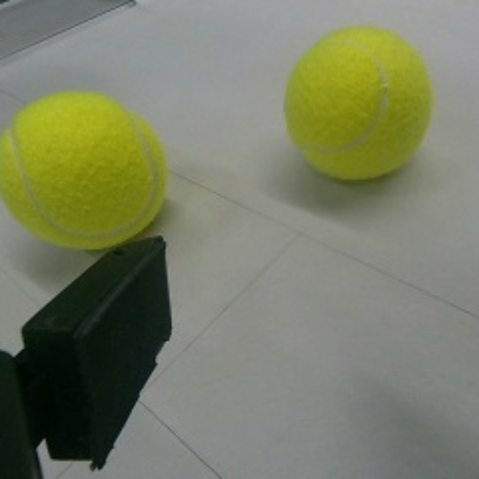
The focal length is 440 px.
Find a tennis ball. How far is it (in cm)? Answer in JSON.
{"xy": [78, 166], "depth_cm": 16.2}
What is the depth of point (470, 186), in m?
0.203
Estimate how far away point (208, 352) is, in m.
0.159
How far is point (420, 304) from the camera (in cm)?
16.2
